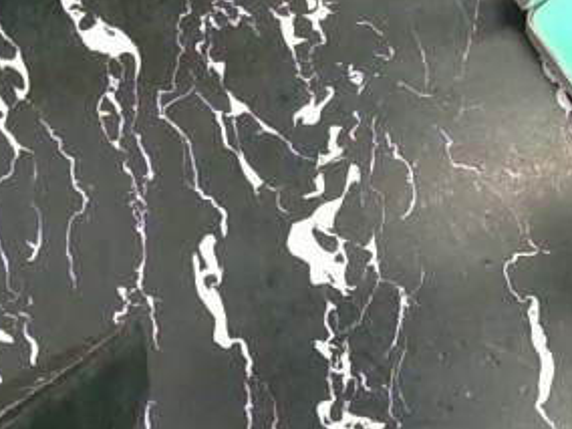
Depth to point (228, 19), please. [millimeters] Number only. -> 376
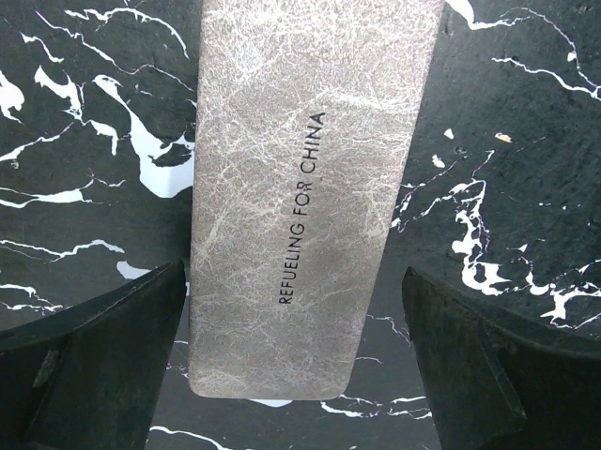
Depth to point (461, 21), please. [millimeters] Number only. -> 133
